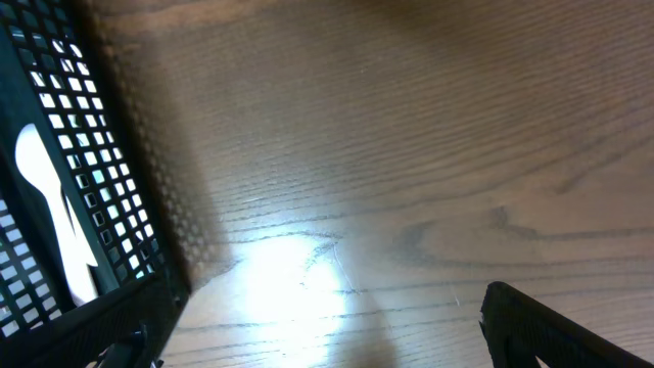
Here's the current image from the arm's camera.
Along the gripper's pointing direction, the black basket located at 55,95 lies ahead of the fingertips by 4.9 in.
The black basket located at 55,95 lies to the gripper's left.
In the wrist camera image, pointing straight at the black basket located at 55,95 requires the gripper to move up.
